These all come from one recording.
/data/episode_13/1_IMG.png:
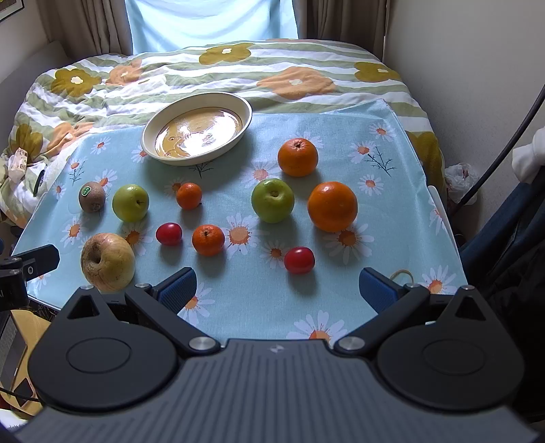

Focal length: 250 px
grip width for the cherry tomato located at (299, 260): 34 mm
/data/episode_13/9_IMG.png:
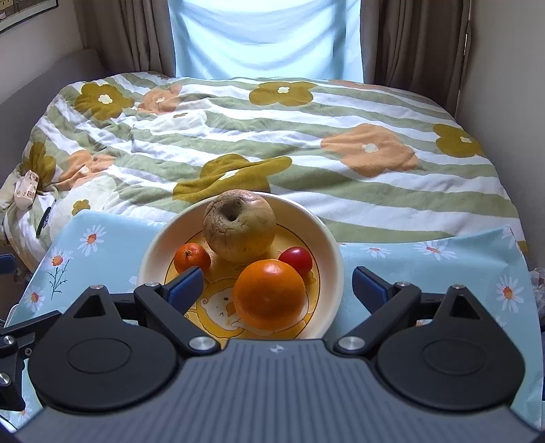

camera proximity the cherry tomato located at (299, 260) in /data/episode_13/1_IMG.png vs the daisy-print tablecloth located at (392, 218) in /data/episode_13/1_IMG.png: the cherry tomato
